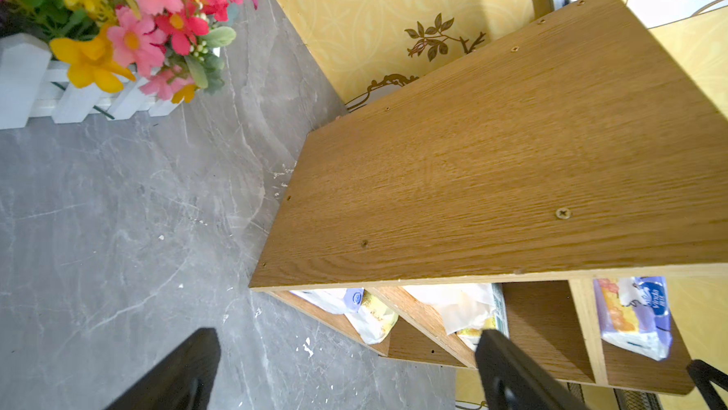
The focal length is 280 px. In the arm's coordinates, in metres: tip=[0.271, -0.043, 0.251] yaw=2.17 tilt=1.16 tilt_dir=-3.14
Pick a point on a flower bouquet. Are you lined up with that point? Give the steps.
Flower bouquet: pixel (120, 8)
Where the gripper would land if lowered vertically: (114, 324)
Gap right in the picture ≈ -0.077 m (measured parallel to the ground, though from here the point appears right of the landing spot)
Gap up in the picture ≈ 0.140 m
Picture right, in the arm's axes = (cos(yaw), sin(yaw)) = (cos(2.17), sin(2.17)) = (-0.564, 0.826)
Picture up, in the arm's axes = (-sin(yaw), cos(yaw)) = (-0.826, -0.564)
Move = gap right × picture right + gap up × picture up = -0.077 × (-0.564, 0.826) + 0.140 × (-0.826, -0.564) = (-0.072, -0.143) m
Target = tip + move = (0.271, -0.043) + (-0.072, -0.143) = (0.199, -0.186) m
Distance to move = √((-0.072)² + (-0.143)²) = 0.160 m
Lined up (within 0.02 m)? 0.160 ≥ 0.02, so no
